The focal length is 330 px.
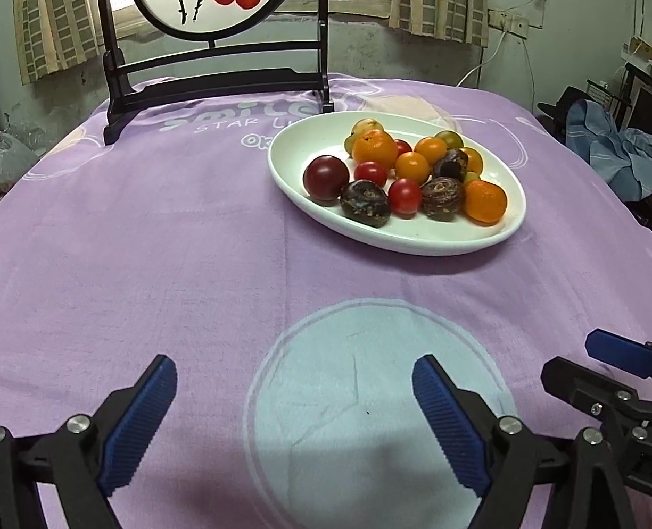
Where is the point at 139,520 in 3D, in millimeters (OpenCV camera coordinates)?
(-88, 128, 105)

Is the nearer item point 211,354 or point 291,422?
point 291,422

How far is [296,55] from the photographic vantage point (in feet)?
3.07

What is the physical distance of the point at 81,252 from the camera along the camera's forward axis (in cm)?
22.8

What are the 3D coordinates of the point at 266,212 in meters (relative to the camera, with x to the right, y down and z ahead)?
(-0.050, -0.044, 0.272)

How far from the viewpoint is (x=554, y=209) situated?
303 millimetres

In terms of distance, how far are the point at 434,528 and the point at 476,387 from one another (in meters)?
0.09

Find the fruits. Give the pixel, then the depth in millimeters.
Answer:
(405, 173), 289 millimeters

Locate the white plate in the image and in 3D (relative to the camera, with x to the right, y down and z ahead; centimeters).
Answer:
[400, 242], at (4.9, -1.5, 20.9)

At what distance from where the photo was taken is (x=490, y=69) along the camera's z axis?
3.161ft

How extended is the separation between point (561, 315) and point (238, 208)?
287mm

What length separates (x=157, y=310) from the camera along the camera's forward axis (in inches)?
7.78

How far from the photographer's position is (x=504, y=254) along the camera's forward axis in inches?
10.03

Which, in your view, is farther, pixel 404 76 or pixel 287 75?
pixel 404 76

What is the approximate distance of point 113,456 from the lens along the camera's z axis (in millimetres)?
56

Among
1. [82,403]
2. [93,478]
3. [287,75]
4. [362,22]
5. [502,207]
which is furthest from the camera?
[362,22]

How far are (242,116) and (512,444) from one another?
470 mm

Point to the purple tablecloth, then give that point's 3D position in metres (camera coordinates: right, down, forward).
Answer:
(134, 260), at (-0.150, -0.003, 0.227)

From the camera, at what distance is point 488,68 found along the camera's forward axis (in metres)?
0.96

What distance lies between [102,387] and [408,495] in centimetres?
18.2
